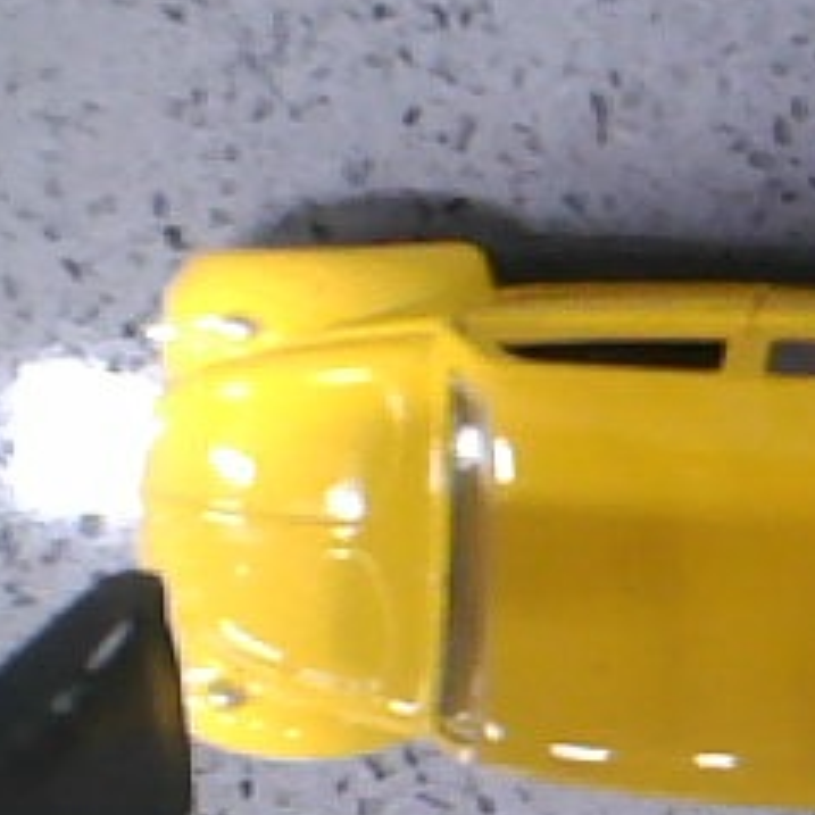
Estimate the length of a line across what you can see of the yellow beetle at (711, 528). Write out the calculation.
True span ≈ 4.2 cm
Edge pixels: (696, 797), (726, 286)
Span in pixels = √((726 - 696)² + (797 - 286)²) = 512 px
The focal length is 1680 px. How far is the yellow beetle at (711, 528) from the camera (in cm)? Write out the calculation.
Depth = focal length · true span / span in pixels = 1680 · 4.2 / 512 = 13.8 cm
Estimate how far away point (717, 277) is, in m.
0.168
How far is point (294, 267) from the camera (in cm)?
15.4
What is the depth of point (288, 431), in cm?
14.8
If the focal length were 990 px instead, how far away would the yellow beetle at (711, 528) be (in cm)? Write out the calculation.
Depth = focal length · true span / span in pixels = 990 · 4.2 / 512 = 8.1 cm
